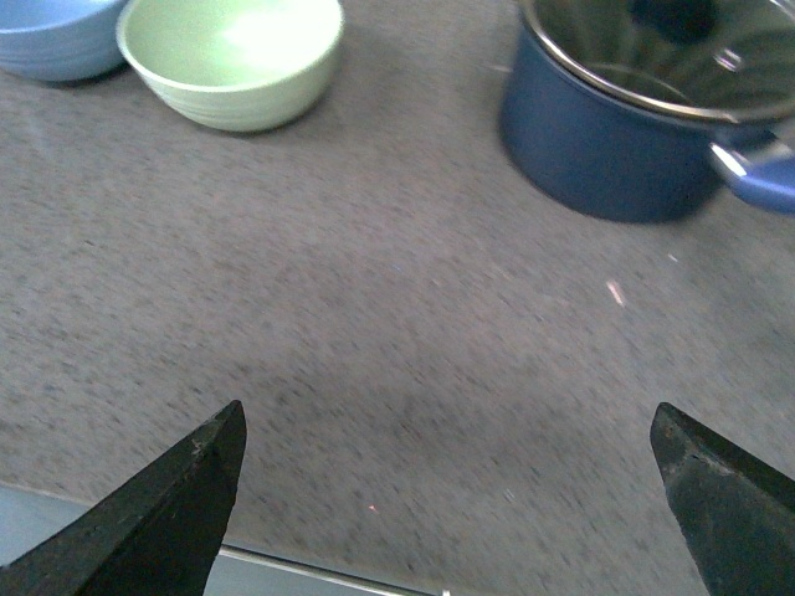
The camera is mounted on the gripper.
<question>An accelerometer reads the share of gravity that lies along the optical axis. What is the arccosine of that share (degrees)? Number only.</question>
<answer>30</answer>
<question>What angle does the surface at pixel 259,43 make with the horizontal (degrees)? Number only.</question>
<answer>55</answer>
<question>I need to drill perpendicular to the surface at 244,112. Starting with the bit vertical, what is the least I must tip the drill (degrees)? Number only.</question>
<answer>72</answer>
